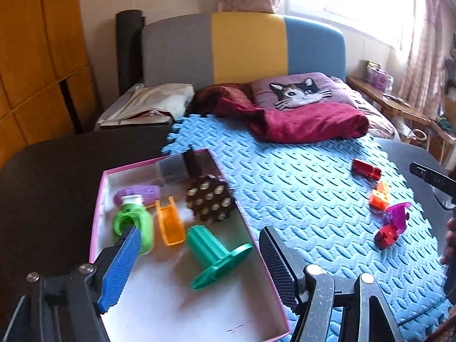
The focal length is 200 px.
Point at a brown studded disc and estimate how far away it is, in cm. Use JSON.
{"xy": [209, 204], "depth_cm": 24.5}
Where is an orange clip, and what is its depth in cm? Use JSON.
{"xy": [170, 227], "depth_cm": 23.8}
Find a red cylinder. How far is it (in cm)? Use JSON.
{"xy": [366, 170], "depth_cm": 29.4}
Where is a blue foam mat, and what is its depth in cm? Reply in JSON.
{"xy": [299, 194], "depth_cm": 28.9}
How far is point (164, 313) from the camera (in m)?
0.175
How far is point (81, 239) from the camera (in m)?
0.269
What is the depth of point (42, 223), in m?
0.298
